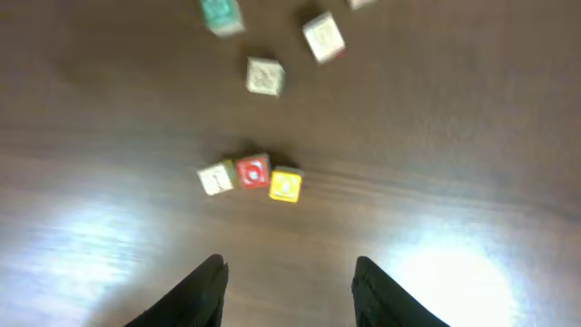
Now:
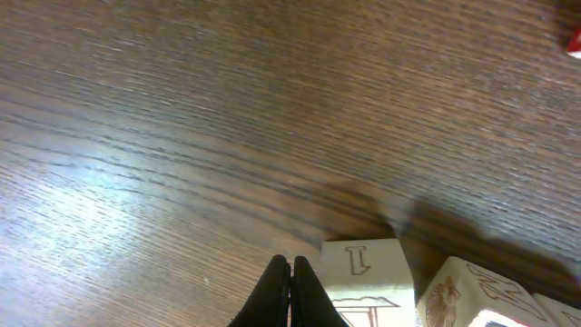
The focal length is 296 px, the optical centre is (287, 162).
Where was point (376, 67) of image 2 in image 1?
[208, 104]
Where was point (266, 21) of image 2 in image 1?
[172, 96]
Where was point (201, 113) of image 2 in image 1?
[157, 131]
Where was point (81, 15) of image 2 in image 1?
[109, 106]
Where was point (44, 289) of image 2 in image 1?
[109, 219]
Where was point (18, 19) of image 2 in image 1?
[87, 111]
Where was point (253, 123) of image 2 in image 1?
[176, 130]
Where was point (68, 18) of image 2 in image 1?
[105, 108]
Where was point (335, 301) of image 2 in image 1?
[207, 178]
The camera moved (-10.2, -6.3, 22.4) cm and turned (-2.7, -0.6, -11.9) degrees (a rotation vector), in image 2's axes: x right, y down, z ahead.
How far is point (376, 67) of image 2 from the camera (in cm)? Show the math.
In image 1: (208, 104)
Lens distortion: small
With the camera's turn undone = (208, 104) rotated by (2.7, 0.6, 11.9) degrees = (226, 75)
Disparity in x = 226 - 376 = -150 px
Pixels from centre = 226 - 287 = -61 px
Depth = (focal length * move right - pixels from centre * move ahead) / disparity = (296 * (-10.2) - (-61) * 22.4) / (-150) = (-3019.2 - (-1366.4)) / (-150) = -1652.8 / (-150) = 11.0 cm
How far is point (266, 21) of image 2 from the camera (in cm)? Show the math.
In image 1: (172, 96)
Lens distortion: small
With the camera's turn undone = (172, 96) rotated by (2.7, 0.6, 11.9) degrees = (192, 59)
Disparity in x = 192 - 266 = -74 px
Pixels from centre = 192 - 287 = -95 px
Depth = (focal length * move right - pixels from centre * move ahead) / disparity = (296 * (-10.2) - (-95) * 22.4) / (-74) = (-3019.2 - (-2128)) / (-74) = -891.2 / (-74) = 12.0 cm
